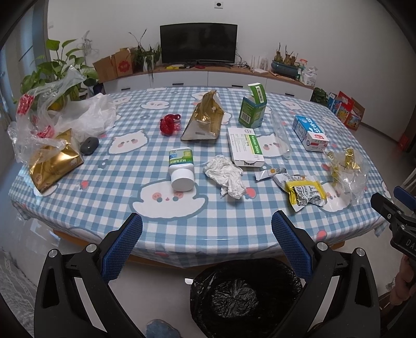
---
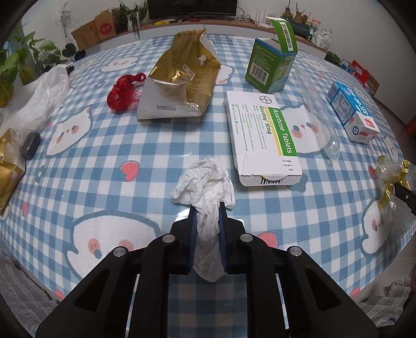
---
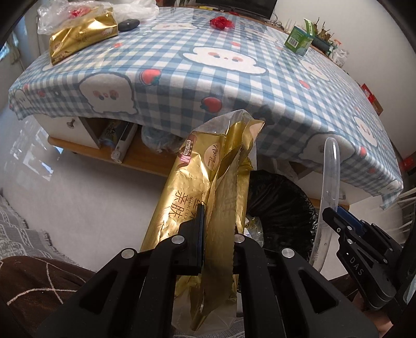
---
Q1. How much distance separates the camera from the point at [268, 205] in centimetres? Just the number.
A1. 44.6

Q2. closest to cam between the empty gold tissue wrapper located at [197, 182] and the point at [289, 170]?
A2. empty gold tissue wrapper located at [197, 182]

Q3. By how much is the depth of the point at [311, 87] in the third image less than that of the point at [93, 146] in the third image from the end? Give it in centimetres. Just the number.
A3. 11.5

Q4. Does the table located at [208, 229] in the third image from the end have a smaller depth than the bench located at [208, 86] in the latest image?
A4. no

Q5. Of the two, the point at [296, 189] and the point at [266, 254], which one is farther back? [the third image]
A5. point at [296, 189]

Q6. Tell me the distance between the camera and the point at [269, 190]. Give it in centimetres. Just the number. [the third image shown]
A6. 38.6

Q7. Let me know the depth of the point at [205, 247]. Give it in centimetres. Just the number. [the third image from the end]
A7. 20.5

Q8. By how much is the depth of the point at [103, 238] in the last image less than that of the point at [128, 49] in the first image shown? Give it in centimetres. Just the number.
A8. 58.7

